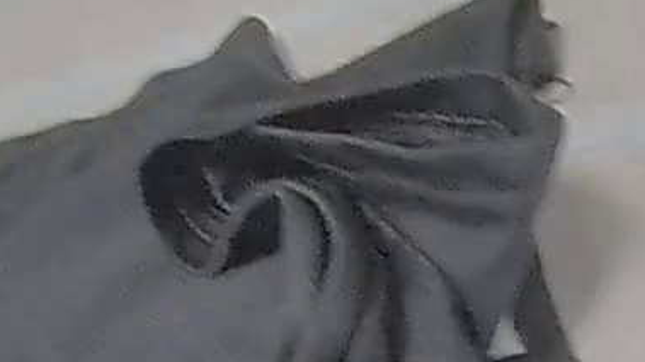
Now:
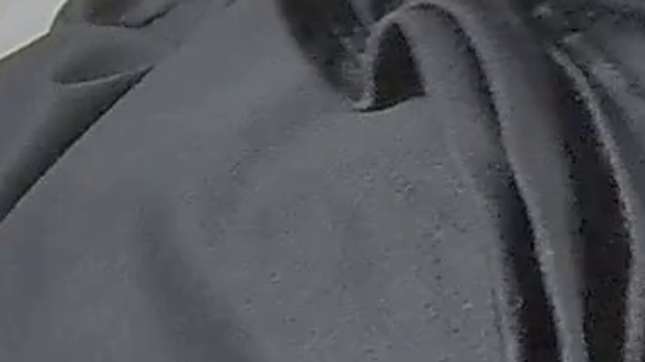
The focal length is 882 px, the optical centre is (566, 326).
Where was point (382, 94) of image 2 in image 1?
[222, 264]
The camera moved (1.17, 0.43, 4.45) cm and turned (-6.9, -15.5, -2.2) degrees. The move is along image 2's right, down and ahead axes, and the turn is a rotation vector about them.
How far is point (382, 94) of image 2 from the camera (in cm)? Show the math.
Match in image 1: (222, 264)
Lens distortion: too large to triangulate
Depth by eye ≈ 15.6 cm
